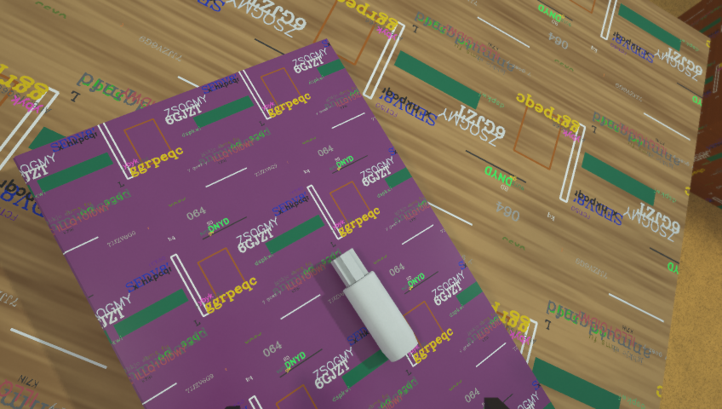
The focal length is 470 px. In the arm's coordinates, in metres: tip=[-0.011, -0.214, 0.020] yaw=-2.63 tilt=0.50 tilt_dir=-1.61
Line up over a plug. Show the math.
Plug: at (375, 307)
Spot straight below the gripper: (322, 388)
Offset right in the picture ≈ 0.024 m
Offset up in the picture ≈ 0.036 m
Picture right, in the arm's axes = (cos(yaw), sin(yaw)) = (cos(-2.63), sin(-2.63)) = (-0.872, -0.490)
Picture up, in the arm's axes = (-sin(yaw), cos(yaw)) = (0.490, -0.872)
Move = offset right * picture right + offset up * picture up = 0.024 * (-0.872, -0.490) + 0.036 * (0.490, -0.872) = (-0.003, -0.043) m
Target = tip + move = (-0.011, -0.214) + (-0.003, -0.043) = (-0.014, -0.257) m
Distance to move = sqrt((-0.003)^2 + (-0.043)^2) = 0.043 m
Lined up to begin with (within 0.02 m)? 0.043 >= 0.02, so no
